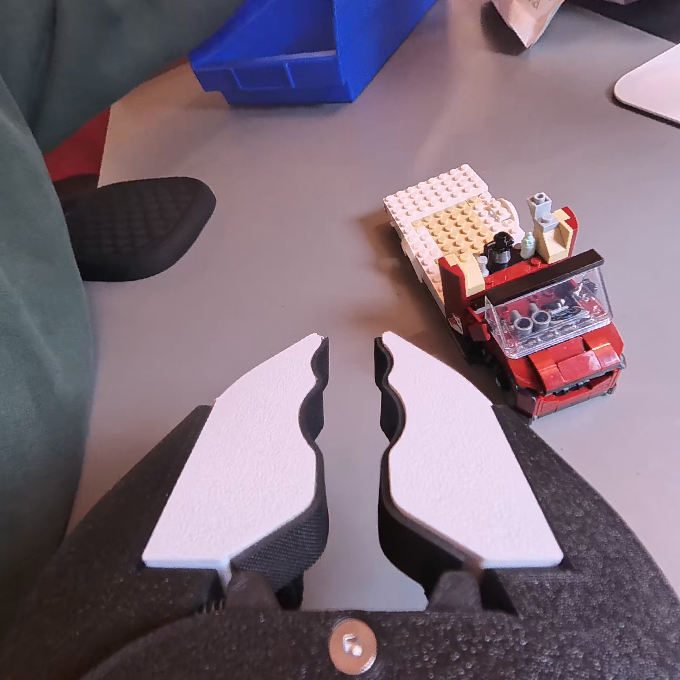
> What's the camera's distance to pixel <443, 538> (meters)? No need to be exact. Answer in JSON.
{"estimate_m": 0.06}
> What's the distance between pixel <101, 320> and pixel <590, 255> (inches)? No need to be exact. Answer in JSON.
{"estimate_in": 14}
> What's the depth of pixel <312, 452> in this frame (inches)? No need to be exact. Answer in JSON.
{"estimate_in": 3}
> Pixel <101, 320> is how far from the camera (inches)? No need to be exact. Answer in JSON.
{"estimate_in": 14}
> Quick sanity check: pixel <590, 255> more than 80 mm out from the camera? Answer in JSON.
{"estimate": true}
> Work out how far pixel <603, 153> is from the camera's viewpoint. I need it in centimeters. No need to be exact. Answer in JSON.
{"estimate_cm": 29}
